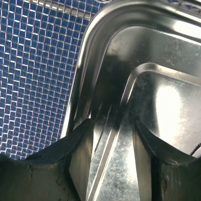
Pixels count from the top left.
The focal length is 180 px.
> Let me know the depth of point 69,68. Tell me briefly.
It's about 15.0 centimeters away.
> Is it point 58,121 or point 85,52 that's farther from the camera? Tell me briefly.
Point 58,121 lies farther out.
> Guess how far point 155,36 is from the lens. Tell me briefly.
13.1 centimeters from the camera.
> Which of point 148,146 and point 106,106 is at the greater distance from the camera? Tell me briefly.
I'd go with point 106,106.
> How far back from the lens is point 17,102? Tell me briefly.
Point 17,102 sits about 16.5 centimeters away.
